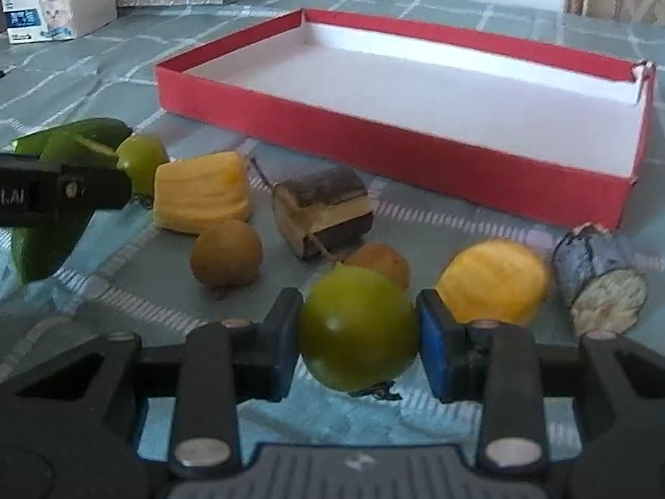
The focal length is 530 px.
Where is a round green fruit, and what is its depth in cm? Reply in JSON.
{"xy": [359, 339], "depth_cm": 11.9}
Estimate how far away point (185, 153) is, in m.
0.318
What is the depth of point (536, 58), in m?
0.394
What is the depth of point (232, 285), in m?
0.213
